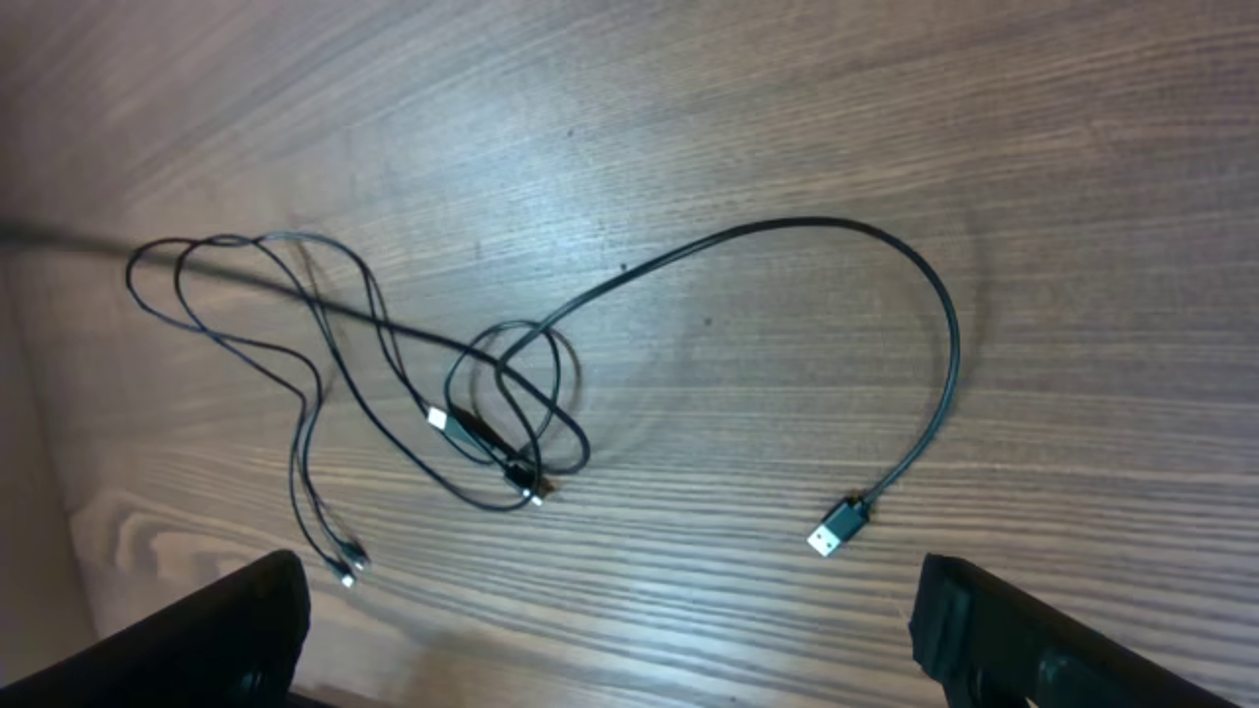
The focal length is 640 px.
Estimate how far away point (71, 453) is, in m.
0.735
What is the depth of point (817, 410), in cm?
29.9
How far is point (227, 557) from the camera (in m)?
0.597
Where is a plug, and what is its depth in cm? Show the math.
Position in the image: (846, 520)
Edge pixels: (816, 550), (865, 501)
Size in pixels = sqrt((865 - 816)**2 + (550 - 501)**2) = 69 px
True size ~ 3.4 cm
Distance from the camera = focal length * true size / size in pixels = 640 * 3.4 / 69 = 31.5 cm
